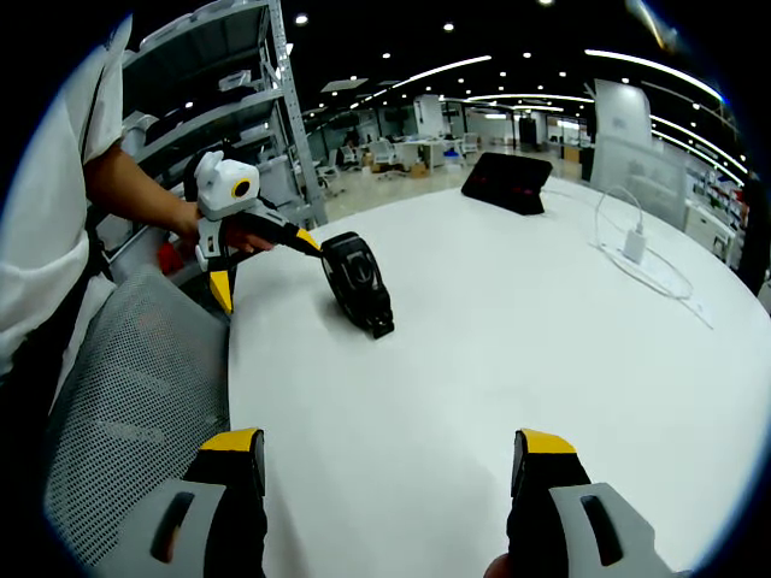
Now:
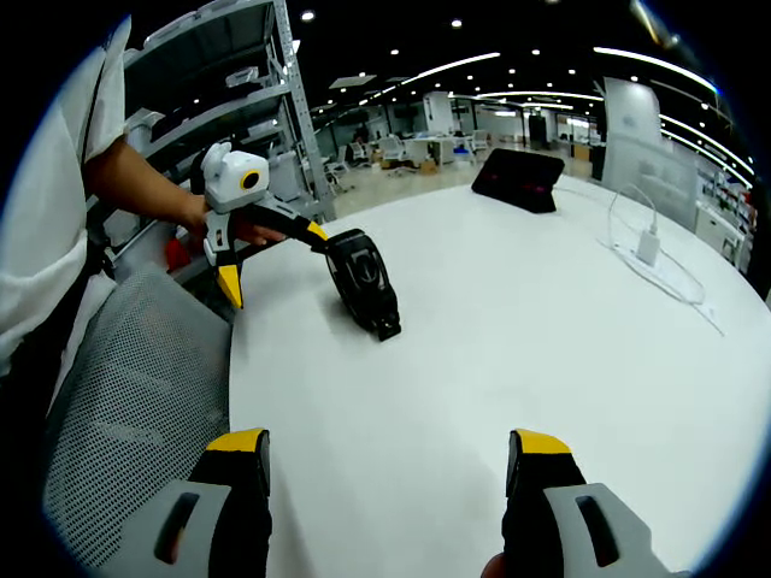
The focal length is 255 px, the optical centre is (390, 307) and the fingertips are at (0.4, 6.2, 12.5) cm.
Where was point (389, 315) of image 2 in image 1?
[383, 314]
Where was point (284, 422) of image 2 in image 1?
[282, 420]
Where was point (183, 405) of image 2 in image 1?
[183, 404]
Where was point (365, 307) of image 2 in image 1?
[360, 307]
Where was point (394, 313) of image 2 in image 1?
[387, 312]
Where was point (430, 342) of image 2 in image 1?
[424, 342]
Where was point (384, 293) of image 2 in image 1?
[378, 293]
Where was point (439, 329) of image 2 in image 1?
[432, 328]
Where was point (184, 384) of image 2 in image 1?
[184, 384]
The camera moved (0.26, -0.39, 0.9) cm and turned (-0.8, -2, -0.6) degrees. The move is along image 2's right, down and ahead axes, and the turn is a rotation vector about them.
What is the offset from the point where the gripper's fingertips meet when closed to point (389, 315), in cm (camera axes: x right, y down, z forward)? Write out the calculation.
Match in image 1: (383, 314)
Lens distortion: small
Without the rotation = (383, 314) rotated by (0.8, 2, 0.6) degrees = (392, 310)
Parallax in y = 310 - 315 = -5 px, too small to triangulate
Depth ~ 24.0 cm
Right of the camera = (x - centre x) * depth / focal length = (389 - 390) * 24.0 / 255 = -0.1 cm
Down from the camera = (y - centre y) * depth / focal length = (315 - 307) * 24.0 / 255 = 0.8 cm
Offset = (right, down, depth) - fingertips = (-0.1, 0.8, 24.0) - (0.4, 6.2, 12.5) = (-0.5, -5.4, 11.5) cm
Between the fingers? no
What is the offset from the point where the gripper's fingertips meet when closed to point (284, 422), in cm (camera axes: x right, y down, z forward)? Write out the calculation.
Match in image 1: (282, 420)
Lens distortion: too large to triangulate
Depth ~ 17.6 cm
Right of the camera ~ -8.4 cm
Down from the camera ~ 9.1 cm
Offset = (right, down, depth) - fingertips = (-8.4, 9.1, 17.6) - (0.4, 6.2, 12.5) = (-8.8, 2.9, 5.1) cm
Between the fingers? no
